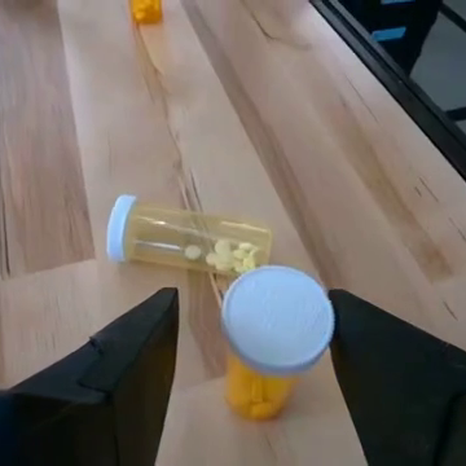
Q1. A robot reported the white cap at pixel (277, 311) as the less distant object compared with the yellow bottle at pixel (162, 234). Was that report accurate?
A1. yes

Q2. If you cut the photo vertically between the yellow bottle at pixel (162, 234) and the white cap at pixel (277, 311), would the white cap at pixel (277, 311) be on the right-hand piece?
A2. yes

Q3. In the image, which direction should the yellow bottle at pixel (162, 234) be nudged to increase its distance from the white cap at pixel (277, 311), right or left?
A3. left

